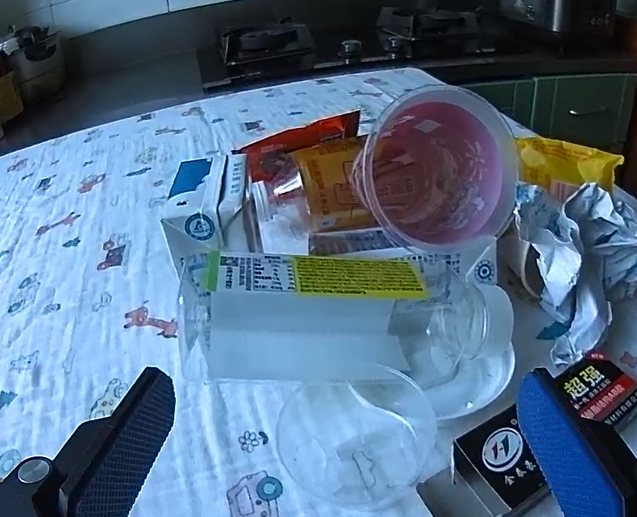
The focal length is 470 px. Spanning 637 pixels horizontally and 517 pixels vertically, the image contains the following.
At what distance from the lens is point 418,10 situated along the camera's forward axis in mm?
1056

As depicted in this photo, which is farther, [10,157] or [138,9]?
[138,9]

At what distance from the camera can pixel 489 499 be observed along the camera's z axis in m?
0.174

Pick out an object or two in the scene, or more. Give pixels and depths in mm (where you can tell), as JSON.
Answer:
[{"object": "yellow label", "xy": [357, 277], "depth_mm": 212}, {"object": "milk carton", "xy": [203, 216], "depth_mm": 209}, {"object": "black glue box", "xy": [499, 464], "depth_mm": 184}, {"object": "clear plastic cup", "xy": [356, 446]}, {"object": "red noodle bowl", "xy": [438, 166]}]

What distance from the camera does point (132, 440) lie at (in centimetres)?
9.0

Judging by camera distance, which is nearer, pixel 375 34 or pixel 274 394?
pixel 274 394

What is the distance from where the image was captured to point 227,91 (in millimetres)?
778

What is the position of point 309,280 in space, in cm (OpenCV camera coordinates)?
(-0.4, 1.0, 20.5)

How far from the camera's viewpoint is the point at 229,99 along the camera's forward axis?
2.249ft

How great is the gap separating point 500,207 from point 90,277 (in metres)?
0.314

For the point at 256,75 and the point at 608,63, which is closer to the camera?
the point at 256,75

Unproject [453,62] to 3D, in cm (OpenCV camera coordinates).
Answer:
(27.2, -40.0, 86.7)

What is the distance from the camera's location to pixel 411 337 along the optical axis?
0.863 feet

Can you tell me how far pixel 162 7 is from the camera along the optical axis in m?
1.070

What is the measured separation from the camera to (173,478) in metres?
0.213

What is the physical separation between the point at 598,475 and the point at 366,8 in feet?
4.497

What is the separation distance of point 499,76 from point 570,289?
2.632ft

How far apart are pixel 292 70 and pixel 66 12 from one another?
714mm
